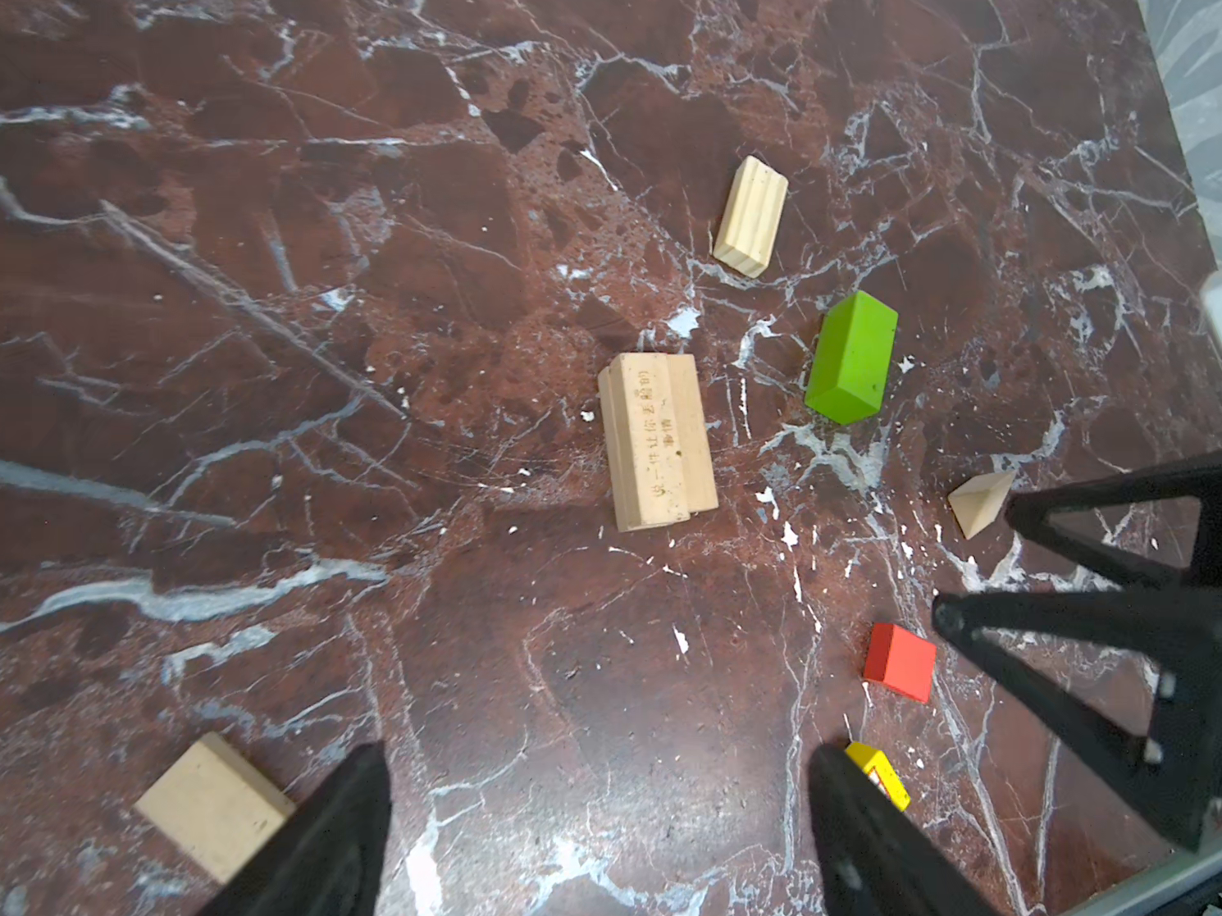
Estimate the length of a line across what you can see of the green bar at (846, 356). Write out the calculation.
Real span ≈ 4.0 cm
Endpoints: (816, 349), (888, 366)
Apparent span = √((888 - 816)² + (366 - 349)²) = 74 px
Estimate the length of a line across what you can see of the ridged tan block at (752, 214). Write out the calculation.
Real span ≈ 6.5 cm
Endpoints: (737, 270), (767, 165)
Apparent span = √((767 - 737)² + (270 - 165)²) = 109 px
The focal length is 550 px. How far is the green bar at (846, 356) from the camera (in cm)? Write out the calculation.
Distance = focal length × real span / apparent span = 550 × 4.0 / 74 = 29.7 cm
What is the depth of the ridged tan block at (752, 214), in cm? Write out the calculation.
Distance = focal length × real span / apparent span = 550 × 6.5 / 109 = 32.8 cm
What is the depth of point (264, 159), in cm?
24.8
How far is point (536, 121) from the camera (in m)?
0.297
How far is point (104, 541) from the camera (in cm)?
20.5
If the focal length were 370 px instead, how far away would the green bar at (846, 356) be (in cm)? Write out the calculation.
Distance = focal length × real span / apparent span = 370 × 4.0 / 74 = 20.0 cm
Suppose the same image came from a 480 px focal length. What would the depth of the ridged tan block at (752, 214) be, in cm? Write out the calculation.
Distance = focal length × real span / apparent span = 480 × 6.5 / 109 = 28.6 cm
